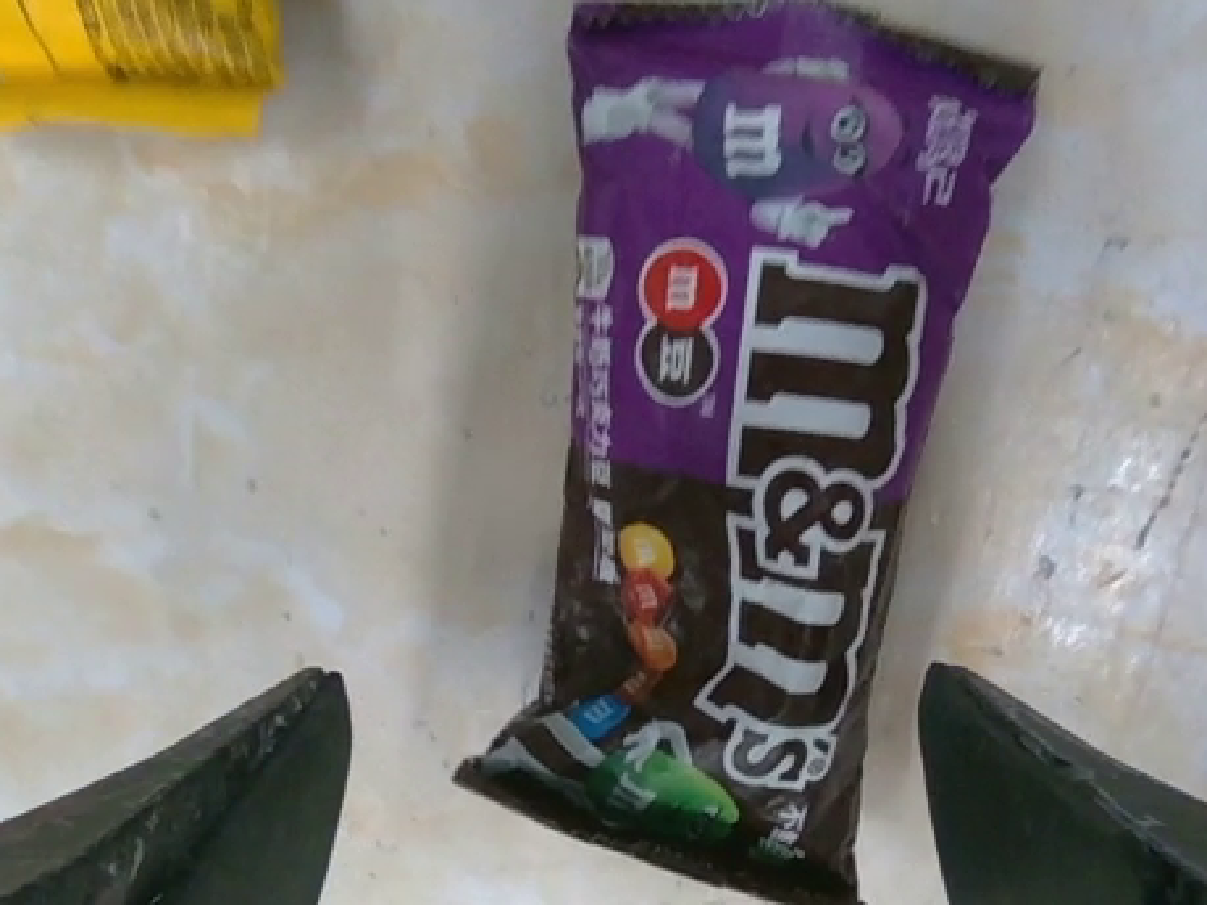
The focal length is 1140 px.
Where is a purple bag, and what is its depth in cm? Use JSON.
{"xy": [798, 132], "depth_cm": 13.6}
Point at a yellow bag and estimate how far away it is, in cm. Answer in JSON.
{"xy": [77, 6], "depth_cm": 13.9}
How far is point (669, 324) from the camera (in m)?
0.143
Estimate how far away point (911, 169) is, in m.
0.139
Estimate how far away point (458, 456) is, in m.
0.177
